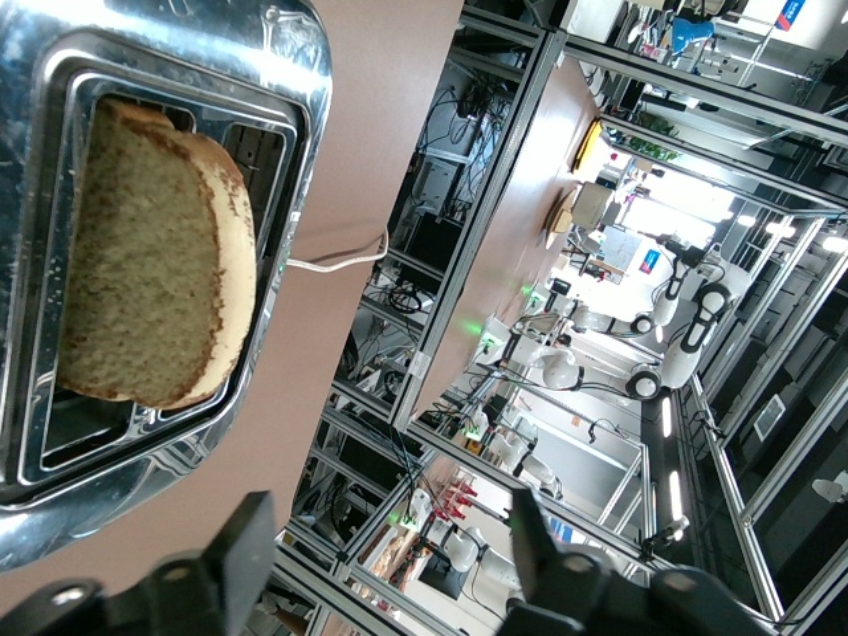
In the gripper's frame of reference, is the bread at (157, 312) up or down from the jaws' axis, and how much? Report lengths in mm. up by 61 millimeters
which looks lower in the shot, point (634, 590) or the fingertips point (634, 590)
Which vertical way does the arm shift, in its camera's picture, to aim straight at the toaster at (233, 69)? up
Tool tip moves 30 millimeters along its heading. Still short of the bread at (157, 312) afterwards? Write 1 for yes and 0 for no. 0
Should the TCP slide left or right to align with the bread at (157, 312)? left
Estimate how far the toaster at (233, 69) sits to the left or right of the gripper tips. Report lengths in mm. left by 57 millimeters
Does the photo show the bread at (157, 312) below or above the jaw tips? above
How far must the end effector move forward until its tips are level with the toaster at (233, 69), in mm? 34 millimeters
